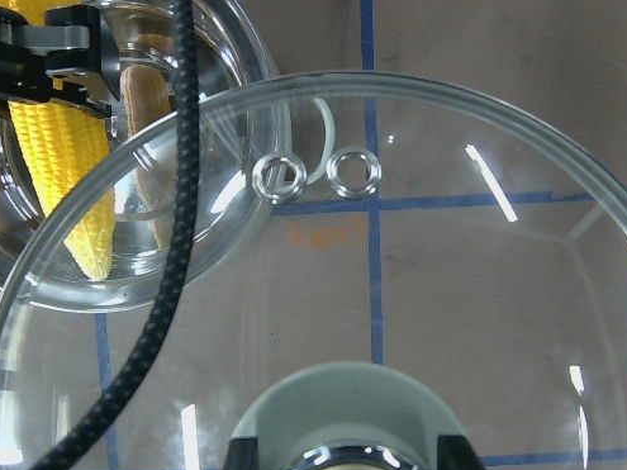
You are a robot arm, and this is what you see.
Input: Say which is nearer to the lens: the point at (200, 236) or the point at (473, 426). Reply in plain English.
Output: The point at (200, 236), I think.
Input: So how far away from us is the point at (183, 183) in this picture? Give it in centimetres. Reply in plain English.
Output: 19 centimeters or so.
Input: distance from camera to the point at (460, 204)? Give it in centimetres. Reply in plain English.
Output: Its depth is about 50 centimeters.
Input: Along the viewing direction, how far away is the point at (465, 403)? Give it in centimetres. Reply in plain English.
Output: Roughly 52 centimeters.
